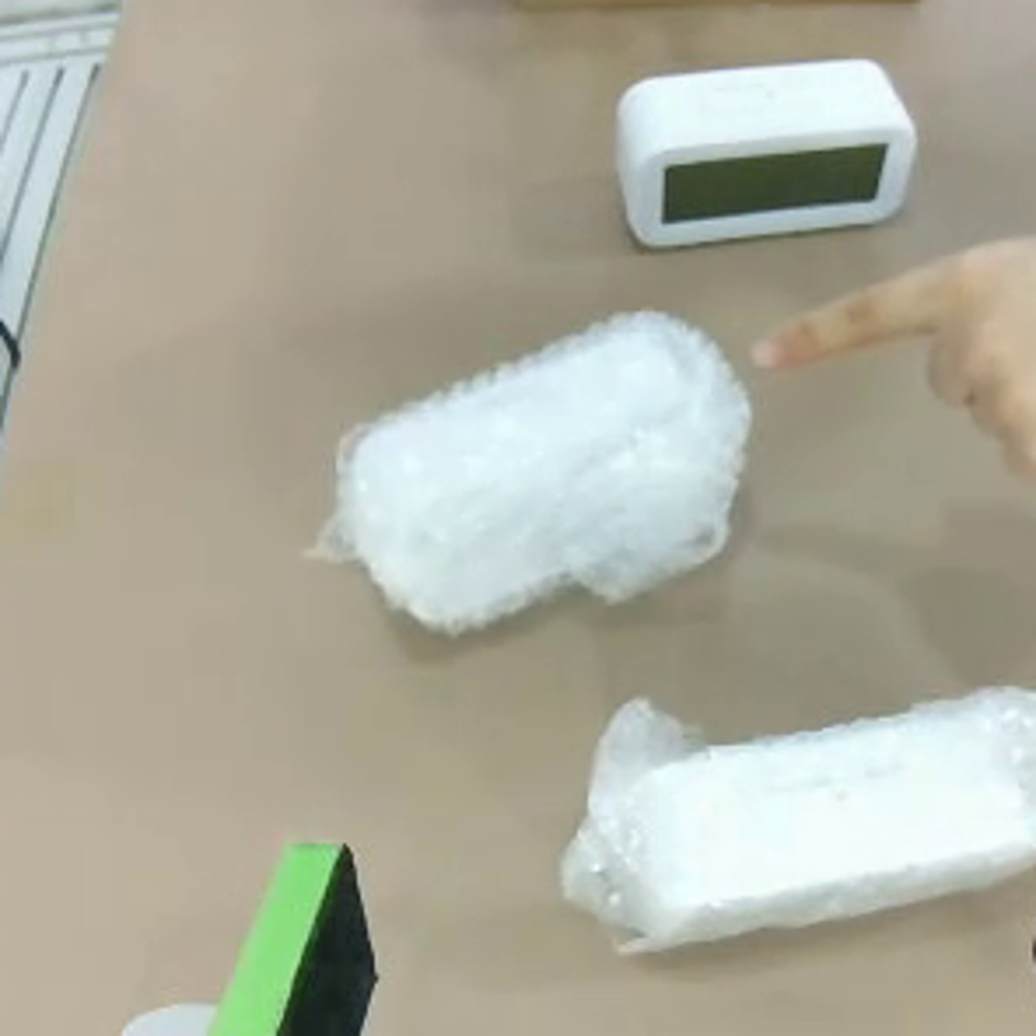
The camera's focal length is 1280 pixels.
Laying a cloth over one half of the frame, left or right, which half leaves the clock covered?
right
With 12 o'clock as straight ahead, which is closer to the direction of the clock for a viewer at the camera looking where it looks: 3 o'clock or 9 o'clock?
3 o'clock
